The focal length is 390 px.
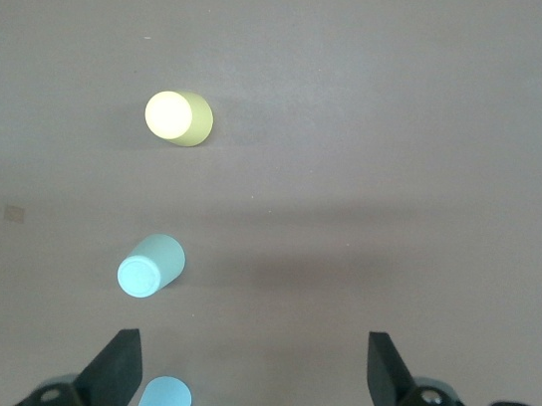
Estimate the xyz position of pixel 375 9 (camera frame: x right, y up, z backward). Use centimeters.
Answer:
(13.9, 25.9, -50.6)

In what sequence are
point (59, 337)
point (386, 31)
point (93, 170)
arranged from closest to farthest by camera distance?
1. point (386, 31)
2. point (93, 170)
3. point (59, 337)

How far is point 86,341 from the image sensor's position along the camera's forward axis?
23.64 inches

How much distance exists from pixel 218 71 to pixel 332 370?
0.471 metres

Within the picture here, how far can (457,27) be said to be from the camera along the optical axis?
503 millimetres

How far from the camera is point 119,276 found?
0.495 m

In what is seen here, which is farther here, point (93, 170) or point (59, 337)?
point (59, 337)

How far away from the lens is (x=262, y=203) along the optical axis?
55.4cm

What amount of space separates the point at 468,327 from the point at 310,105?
0.403m

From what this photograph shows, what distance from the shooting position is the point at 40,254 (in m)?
0.582

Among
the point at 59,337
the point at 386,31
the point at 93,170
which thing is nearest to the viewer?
the point at 386,31

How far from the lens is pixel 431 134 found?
526mm

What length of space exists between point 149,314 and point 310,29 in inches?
18.64

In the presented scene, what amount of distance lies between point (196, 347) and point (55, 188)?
315mm

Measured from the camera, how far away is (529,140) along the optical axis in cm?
52.0

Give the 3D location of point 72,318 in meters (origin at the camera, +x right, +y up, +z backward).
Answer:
(-0.303, -0.177, -0.596)

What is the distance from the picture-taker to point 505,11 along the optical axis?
49.7cm

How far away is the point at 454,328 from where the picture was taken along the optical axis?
0.565 metres

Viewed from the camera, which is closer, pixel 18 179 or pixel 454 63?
pixel 454 63

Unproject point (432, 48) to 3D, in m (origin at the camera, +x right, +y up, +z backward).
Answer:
(0.219, 0.209, -0.509)

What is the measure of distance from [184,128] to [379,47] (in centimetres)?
28.2

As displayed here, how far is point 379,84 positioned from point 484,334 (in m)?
0.403
